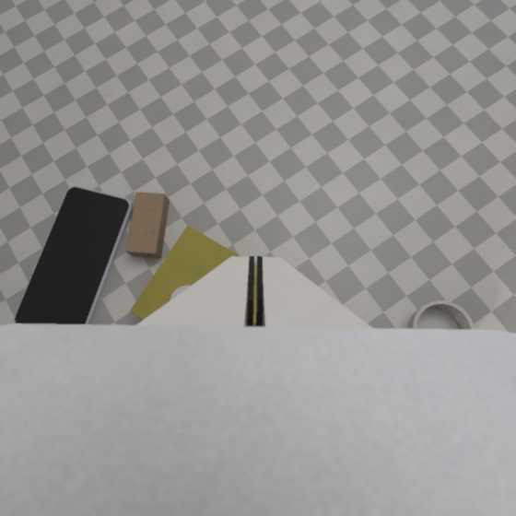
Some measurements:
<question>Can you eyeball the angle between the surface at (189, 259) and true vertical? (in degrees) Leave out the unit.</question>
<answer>90</answer>
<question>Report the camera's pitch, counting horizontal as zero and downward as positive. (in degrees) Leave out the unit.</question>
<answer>75</answer>
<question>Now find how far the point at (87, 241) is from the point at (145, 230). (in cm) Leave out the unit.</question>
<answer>6.2</answer>
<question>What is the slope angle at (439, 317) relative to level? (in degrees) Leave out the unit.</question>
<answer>0</answer>
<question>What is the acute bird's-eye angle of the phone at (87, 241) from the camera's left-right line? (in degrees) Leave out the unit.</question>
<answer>74</answer>
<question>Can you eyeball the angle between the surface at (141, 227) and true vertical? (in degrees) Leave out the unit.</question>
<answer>90</answer>
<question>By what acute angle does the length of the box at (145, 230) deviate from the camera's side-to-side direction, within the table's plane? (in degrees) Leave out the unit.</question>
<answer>85</answer>
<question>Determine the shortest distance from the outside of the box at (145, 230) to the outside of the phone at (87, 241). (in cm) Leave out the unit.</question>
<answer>0.7</answer>
